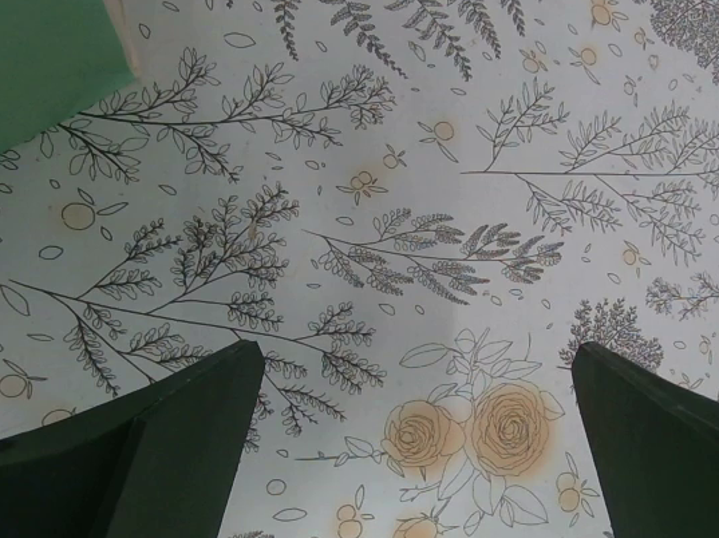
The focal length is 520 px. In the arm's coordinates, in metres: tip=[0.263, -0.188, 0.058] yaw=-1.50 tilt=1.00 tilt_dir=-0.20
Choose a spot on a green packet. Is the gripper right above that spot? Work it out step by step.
Green packet: pixel (67, 54)
Where the gripper would land: (365, 348)
Gap right in the image: about -0.092 m
Gap up in the image: about 0.082 m
Image right, in the arm's axes = (cos(yaw), sin(yaw)) = (cos(-1.50), sin(-1.50)) = (0.071, -0.997)
Image up, in the arm's axes = (-sin(yaw), cos(yaw)) = (0.997, 0.071)
Move = gap right * image right + gap up * image up = -0.092 * (0.071, -0.997) + 0.082 * (0.997, 0.071) = (0.075, 0.098) m
Target = tip + move = (0.263, -0.188) + (0.075, 0.098) = (0.338, -0.090) m
Length of the move = sqrt(0.075^2 + 0.098^2) = 0.123 m
Lined up (within 0.02 m)? 0.123 >= 0.02, so no
